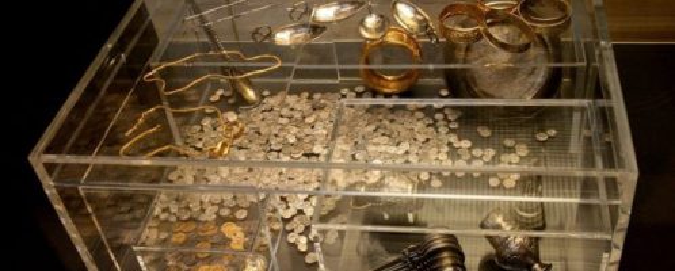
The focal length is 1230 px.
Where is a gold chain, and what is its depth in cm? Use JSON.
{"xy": [205, 77], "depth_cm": 137.6}
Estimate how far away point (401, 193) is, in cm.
118.4
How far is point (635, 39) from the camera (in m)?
1.48
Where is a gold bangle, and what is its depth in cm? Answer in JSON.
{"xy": [386, 79], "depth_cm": 135.3}
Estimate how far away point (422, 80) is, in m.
1.36
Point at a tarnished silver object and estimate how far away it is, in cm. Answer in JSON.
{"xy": [289, 34], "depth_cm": 137.0}
